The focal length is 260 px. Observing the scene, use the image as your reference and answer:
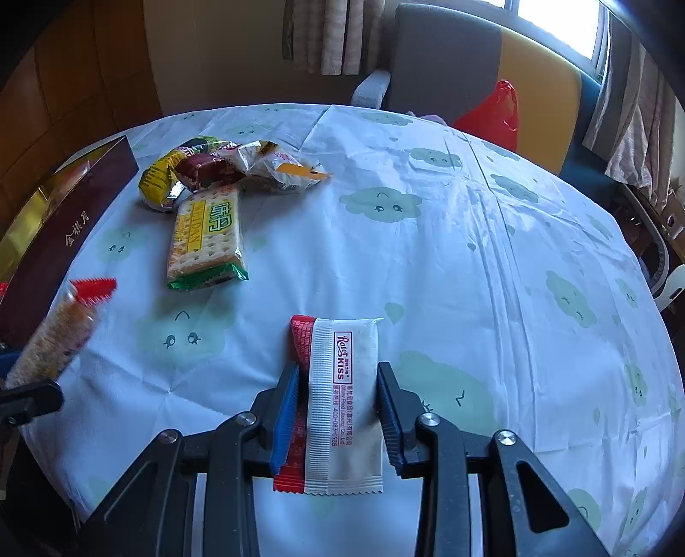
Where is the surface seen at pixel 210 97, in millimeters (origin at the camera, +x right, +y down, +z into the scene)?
(-733, -1181, 1063)

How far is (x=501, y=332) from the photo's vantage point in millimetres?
139

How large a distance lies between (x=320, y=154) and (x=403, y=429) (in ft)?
0.837

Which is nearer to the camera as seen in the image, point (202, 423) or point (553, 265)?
point (202, 423)

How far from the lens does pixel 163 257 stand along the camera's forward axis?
0.162 metres

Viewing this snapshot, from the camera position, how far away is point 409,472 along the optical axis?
0.063m

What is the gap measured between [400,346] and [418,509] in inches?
3.35

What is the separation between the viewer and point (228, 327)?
136mm

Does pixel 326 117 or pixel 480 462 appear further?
pixel 326 117

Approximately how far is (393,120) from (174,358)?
1.252 ft

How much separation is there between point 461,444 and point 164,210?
0.257 m

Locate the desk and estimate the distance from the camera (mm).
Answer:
[427,266], 165 mm

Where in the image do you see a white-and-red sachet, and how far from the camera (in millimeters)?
[343, 402], 104 millimeters

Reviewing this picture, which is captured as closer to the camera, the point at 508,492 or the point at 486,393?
the point at 508,492

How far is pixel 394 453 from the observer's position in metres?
0.072

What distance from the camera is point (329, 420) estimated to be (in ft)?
0.329

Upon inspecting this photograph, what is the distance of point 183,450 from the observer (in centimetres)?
6.2

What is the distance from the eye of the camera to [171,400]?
10.9 cm

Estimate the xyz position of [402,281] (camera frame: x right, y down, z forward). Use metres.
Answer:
(0.041, -0.011, 0.158)
